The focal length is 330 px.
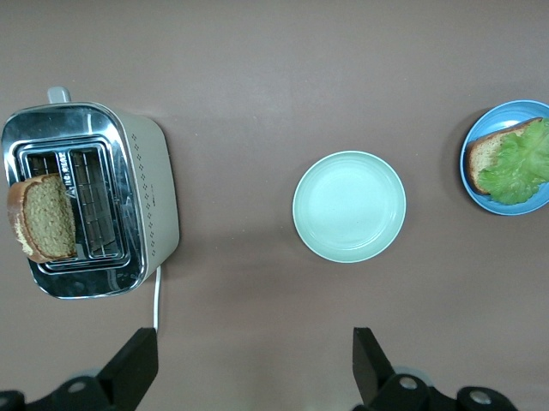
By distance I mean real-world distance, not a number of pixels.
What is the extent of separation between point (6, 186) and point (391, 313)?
2.444ft

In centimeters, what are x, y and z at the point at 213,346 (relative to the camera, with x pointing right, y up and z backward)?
(-12.5, -26.7, -64.3)

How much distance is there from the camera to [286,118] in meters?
0.576

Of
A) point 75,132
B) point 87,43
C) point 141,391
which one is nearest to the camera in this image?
point 141,391

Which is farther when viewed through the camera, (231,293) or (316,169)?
(231,293)

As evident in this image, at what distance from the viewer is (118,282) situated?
0.431 m

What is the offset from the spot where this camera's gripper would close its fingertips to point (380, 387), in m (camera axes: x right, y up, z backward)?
(0.045, 0.002, 0.053)

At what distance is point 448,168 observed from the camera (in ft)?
1.954

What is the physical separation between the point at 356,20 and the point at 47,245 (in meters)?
0.565

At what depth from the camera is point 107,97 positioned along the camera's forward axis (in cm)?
56.5

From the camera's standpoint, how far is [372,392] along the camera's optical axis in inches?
4.62

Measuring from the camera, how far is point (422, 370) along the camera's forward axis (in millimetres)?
659

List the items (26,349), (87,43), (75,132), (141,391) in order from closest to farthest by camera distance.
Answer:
(141,391), (75,132), (87,43), (26,349)

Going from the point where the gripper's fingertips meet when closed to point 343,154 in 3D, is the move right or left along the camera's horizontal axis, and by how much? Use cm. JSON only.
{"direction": "right", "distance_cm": 12.4}

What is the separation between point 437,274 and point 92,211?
1.938ft

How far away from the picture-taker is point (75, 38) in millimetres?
548

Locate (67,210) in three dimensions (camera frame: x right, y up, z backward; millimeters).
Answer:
(-266, -1, -418)

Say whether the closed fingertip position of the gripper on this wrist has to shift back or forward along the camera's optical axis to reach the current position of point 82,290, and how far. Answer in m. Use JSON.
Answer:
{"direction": "forward", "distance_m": 0.266}

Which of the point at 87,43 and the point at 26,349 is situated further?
the point at 26,349

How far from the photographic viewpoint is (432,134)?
1.920 feet

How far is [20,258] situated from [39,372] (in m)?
0.231

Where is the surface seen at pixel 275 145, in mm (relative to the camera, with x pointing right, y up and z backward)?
(-3, 113, -583)

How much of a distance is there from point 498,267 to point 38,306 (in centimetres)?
87.6

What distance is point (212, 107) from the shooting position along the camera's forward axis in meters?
0.571

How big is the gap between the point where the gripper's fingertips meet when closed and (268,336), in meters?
0.512

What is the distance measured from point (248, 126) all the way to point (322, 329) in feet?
1.333

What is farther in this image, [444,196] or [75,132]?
[444,196]
